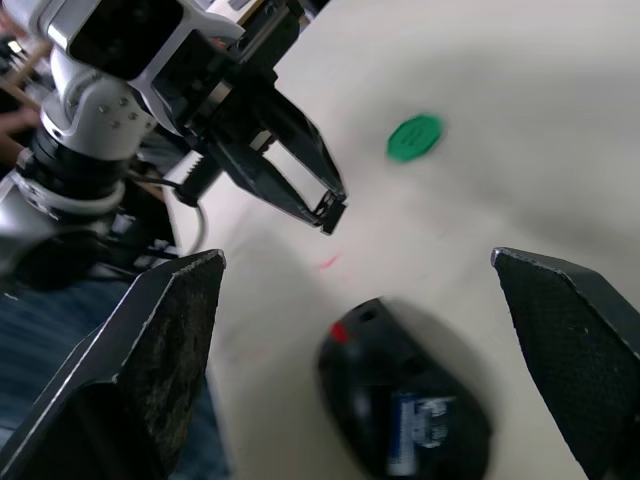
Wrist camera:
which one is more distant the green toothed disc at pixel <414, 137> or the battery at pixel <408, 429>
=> green toothed disc
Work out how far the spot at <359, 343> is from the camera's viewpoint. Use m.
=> 0.202
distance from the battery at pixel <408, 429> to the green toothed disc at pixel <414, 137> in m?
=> 0.217
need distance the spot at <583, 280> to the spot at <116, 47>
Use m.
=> 0.181
